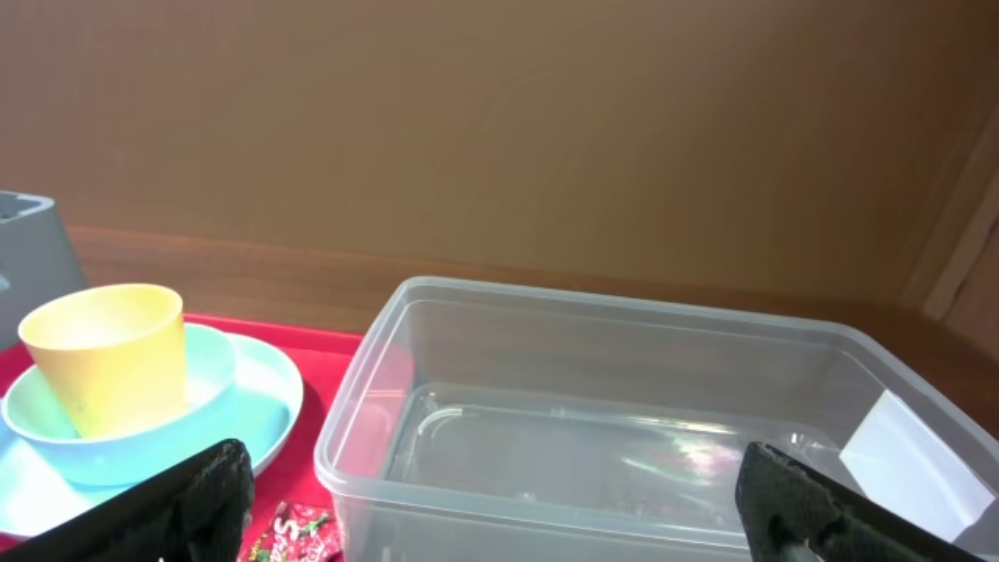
If the image were mistakenly rotated 180 degrees, which side of centre would the small red printed snack wrapper near <300, 539> land on, right or left?
Answer: Right
Which side of the image, left or right, is nearer to the plate near <42, 500>?
Answer: Left
If the camera swivels sideways, in which direction, left or right, does the plate near <42, 500> get centred before it is lost?
Answer: Left
